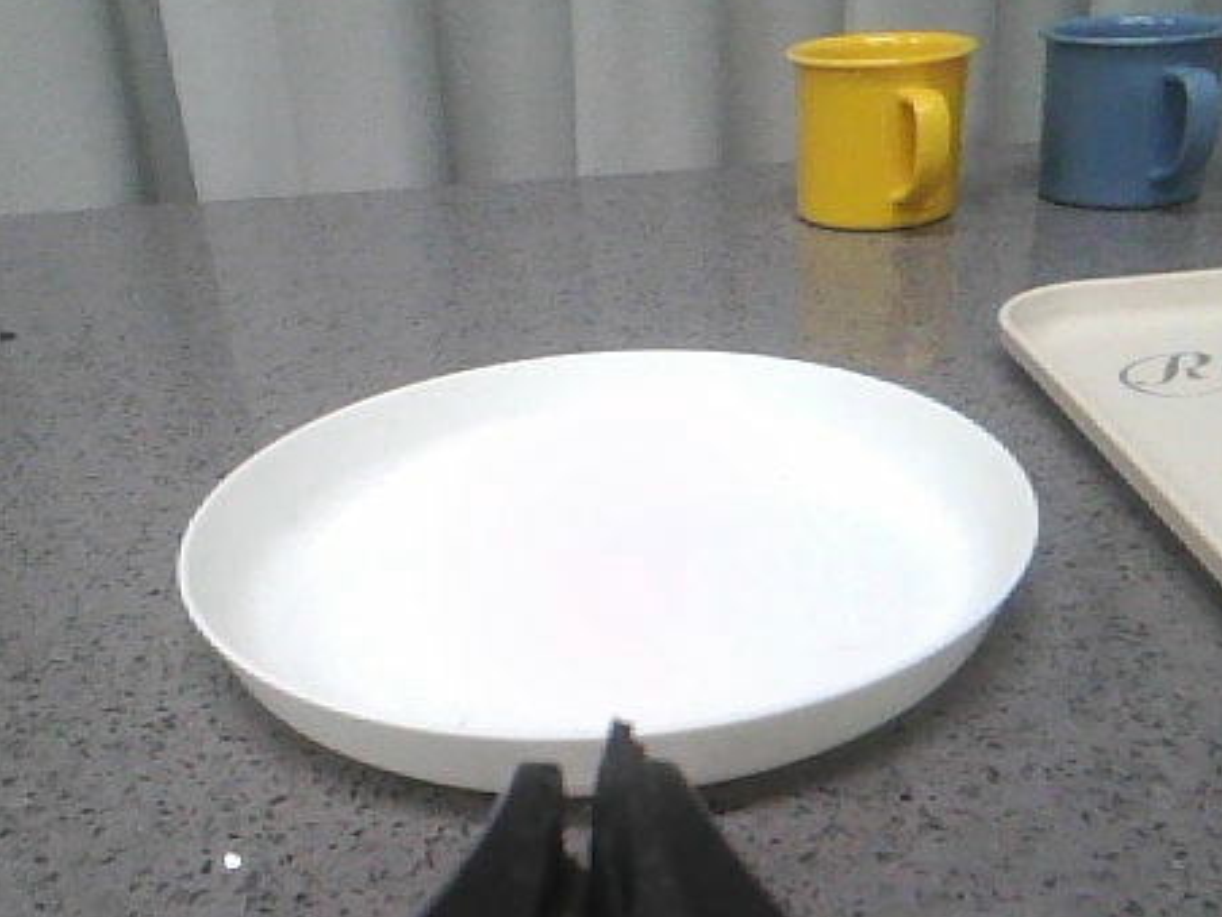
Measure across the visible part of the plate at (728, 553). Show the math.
True span ≈ 16.9 cm
Edges: (187, 607), (1032, 535)
Span in the image = √((1032 − 187)² + (607 − 535)²) = 848 px
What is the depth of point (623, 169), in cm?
69.7
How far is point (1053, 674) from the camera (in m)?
0.257
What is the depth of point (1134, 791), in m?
0.225
